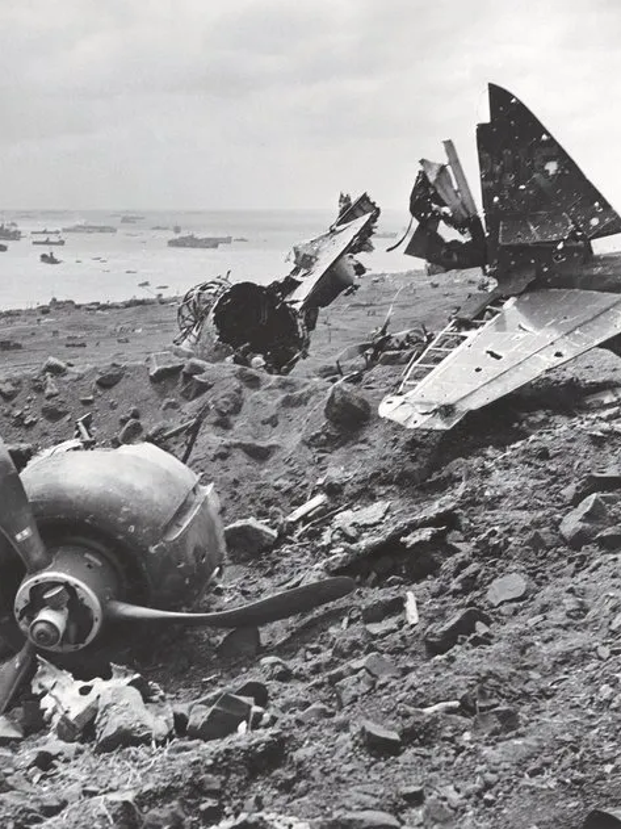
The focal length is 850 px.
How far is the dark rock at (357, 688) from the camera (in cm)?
497.7
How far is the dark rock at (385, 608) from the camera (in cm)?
603.5
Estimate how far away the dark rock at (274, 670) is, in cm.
569.9
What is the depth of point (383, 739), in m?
4.129
